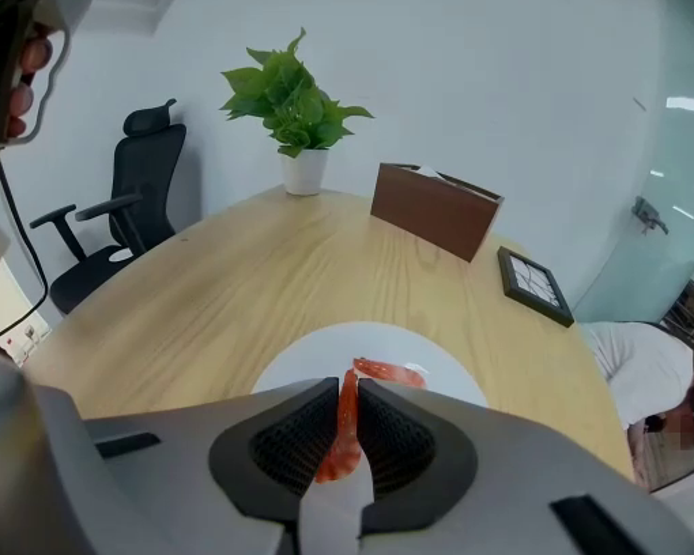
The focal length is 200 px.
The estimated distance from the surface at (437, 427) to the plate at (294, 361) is 0.10 meters.
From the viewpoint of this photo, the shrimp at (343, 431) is 0.09 meters away.
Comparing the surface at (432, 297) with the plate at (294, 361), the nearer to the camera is the plate at (294, 361).
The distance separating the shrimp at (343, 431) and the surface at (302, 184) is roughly 0.43 meters.
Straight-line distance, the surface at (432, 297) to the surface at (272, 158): 0.88 meters.
